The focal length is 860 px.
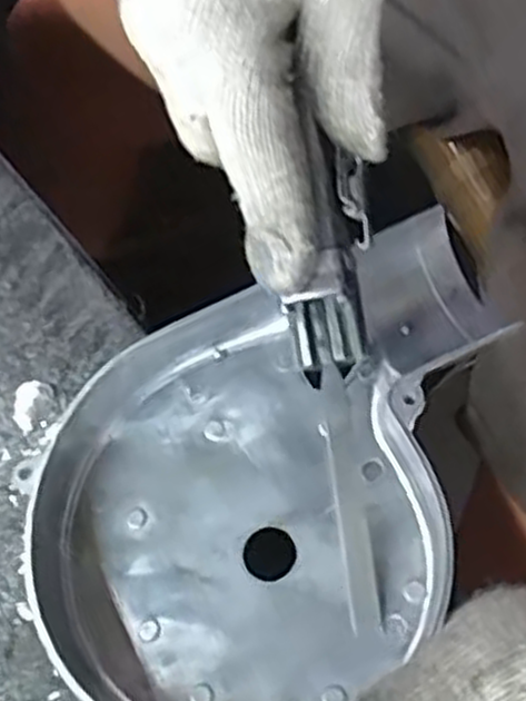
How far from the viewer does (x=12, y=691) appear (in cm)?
32.7

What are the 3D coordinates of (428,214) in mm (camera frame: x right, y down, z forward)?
(64, -53, 327)

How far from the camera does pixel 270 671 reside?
0.287m

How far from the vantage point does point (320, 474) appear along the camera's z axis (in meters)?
0.317

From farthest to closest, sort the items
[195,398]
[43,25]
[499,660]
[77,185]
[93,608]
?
[77,185] > [43,25] > [195,398] > [93,608] > [499,660]

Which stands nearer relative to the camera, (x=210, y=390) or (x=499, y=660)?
(x=499, y=660)

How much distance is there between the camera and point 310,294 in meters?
0.292

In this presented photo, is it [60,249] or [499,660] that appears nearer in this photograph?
[499,660]

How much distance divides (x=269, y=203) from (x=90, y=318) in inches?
4.22

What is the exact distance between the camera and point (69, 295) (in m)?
0.348

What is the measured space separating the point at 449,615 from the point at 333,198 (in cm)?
14.1

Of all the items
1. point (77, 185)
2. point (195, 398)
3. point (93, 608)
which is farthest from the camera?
point (77, 185)

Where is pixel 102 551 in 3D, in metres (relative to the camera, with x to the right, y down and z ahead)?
(-0.058, 0.073, 0.315)

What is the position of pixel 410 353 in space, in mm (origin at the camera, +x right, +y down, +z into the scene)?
(57, 1, 328)

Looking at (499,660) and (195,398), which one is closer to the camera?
(499,660)

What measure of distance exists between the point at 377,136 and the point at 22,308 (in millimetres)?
158

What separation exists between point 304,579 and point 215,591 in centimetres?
3.1

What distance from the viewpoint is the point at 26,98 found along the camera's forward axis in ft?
1.818

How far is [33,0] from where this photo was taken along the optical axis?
0.536 metres

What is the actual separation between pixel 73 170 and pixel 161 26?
340 mm

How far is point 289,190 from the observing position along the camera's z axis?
27.5 centimetres

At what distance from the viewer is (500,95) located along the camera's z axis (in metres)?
0.474

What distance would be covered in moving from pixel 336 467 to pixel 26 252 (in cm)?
15.7
